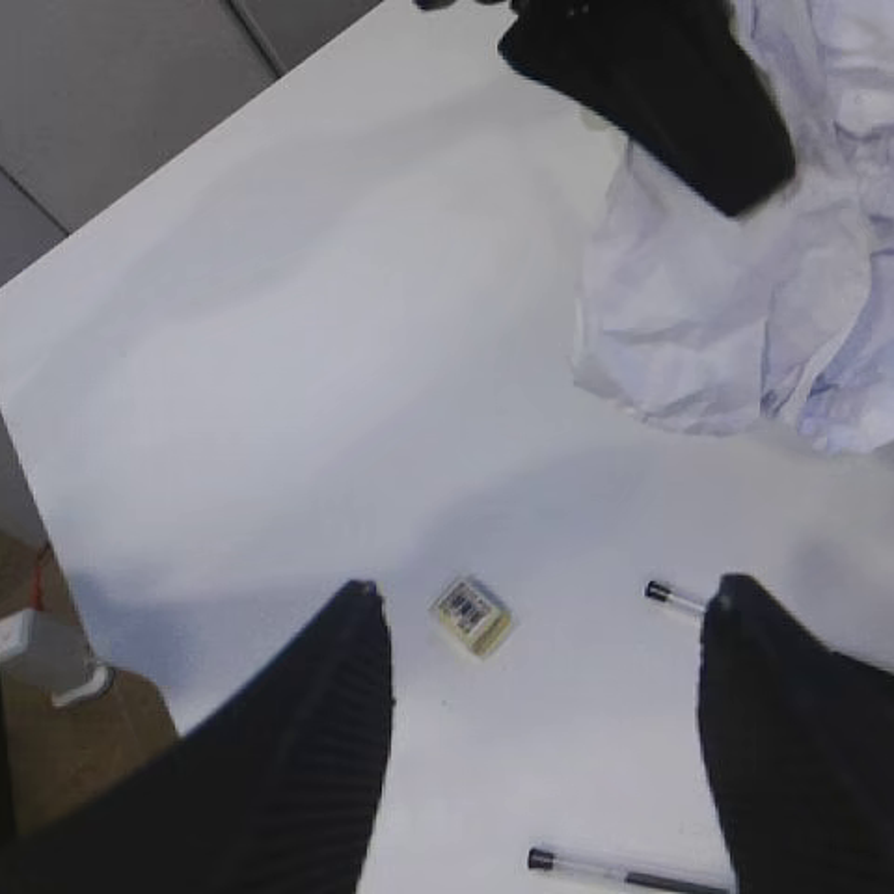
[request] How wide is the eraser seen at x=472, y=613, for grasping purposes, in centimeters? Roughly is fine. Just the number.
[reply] 4
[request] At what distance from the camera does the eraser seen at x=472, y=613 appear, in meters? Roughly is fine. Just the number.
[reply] 0.43
